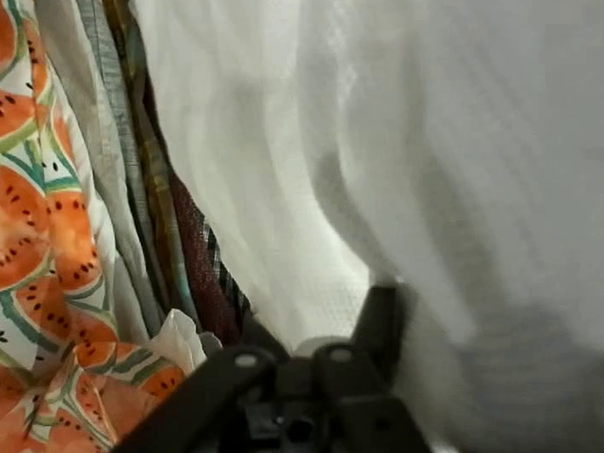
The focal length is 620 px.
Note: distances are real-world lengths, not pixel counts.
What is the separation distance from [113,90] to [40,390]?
27.1cm

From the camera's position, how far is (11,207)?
499 millimetres

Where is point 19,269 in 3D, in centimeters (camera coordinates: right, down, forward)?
(-23.2, 3.6, 50.6)

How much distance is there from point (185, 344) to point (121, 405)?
0.230ft

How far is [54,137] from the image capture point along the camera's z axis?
50.8 cm

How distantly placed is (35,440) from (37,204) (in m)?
0.193

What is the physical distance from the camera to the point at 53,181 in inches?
20.09

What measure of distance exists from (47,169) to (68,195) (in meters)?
0.026

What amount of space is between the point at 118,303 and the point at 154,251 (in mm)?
61

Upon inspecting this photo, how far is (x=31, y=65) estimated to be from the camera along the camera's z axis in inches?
19.38

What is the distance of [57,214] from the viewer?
1.686 ft

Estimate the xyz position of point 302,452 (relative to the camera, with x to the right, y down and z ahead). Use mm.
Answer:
(0, 44, 119)

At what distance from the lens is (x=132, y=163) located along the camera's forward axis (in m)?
0.578

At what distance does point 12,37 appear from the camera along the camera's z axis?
48.4 centimetres

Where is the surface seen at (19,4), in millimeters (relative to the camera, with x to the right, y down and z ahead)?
(-219, -172, 488)

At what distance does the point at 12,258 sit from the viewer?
0.504 meters

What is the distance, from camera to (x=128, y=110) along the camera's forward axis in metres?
0.581

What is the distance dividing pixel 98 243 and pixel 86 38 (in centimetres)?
17.8
